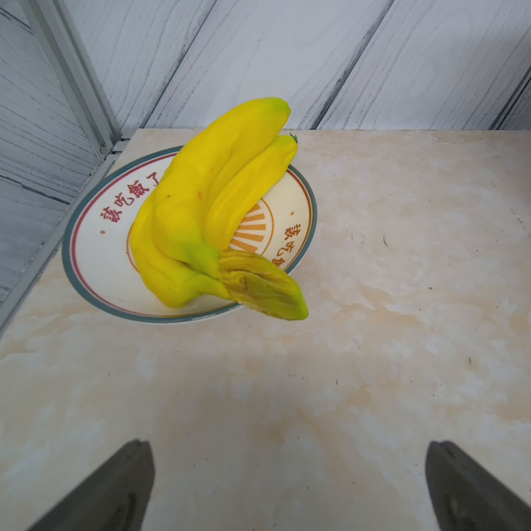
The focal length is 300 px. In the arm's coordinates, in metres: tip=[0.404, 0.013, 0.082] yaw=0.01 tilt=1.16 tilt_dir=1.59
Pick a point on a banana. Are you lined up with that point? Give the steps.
Banana: at (262, 172)
Where the gripper would land, going straight down: (281, 486)
Gap right in the picture: about -0.015 m
Gap up in the picture: about 0.199 m
Picture right, in the arm's axes = (cos(yaw), sin(yaw)) = (cos(0.01), sin(0.01)) = (1.000, 0.010)
Picture up, in the arm's axes = (-sin(yaw), cos(yaw)) = (-0.010, 1.000)
Move = gap right * picture right + gap up * picture up = -0.015 * (1.000, 0.010) + 0.199 * (-0.010, 1.000) = (-0.017, 0.199) m
Target = tip + move = (0.404, 0.013) + (-0.017, 0.199) = (0.387, 0.212) m
Distance to move = sqrt((-0.017)^2 + 0.199^2) = 0.200 m
Lined up (within 0.02 m)? 0.200 >= 0.02, so no
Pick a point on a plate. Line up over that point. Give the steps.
Plate: at (274, 233)
Where the gripper would land, going straight down: (281, 486)
Gap right in the picture: about -0.005 m
Gap up in the picture: about 0.164 m
Picture right, in the arm's axes = (cos(yaw), sin(yaw)) = (cos(0.01), sin(0.01)) = (1.000, 0.010)
Picture up, in the arm's axes = (-sin(yaw), cos(yaw)) = (-0.010, 1.000)
Move = gap right * picture right + gap up * picture up = -0.005 * (1.000, 0.010) + 0.164 * (-0.010, 1.000) = (-0.007, 0.164) m
Target = tip + move = (0.404, 0.013) + (-0.007, 0.164) = (0.397, 0.177) m
Distance to move = sqrt((-0.007)^2 + 0.164^2) = 0.164 m
Already lined up (within 0.02 m)? 0.164 >= 0.02, so no
